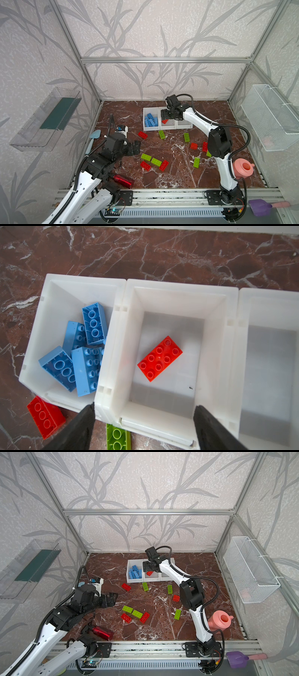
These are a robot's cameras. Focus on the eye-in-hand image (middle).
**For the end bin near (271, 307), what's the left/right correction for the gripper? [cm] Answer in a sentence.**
Measured left/right from the fingertips, the end bin near (271, 307) sits 13.4 cm right.

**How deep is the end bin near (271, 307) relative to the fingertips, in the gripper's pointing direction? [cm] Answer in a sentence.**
Counting only the direction the gripper points, the end bin near (271, 307) is ahead of the jaw tips by 6.7 cm.

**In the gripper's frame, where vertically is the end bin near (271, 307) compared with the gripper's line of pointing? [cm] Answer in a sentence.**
To bring the jaws onto the end bin near (271, 307) vertically in the wrist view, the gripper should travel 5.6 cm up.

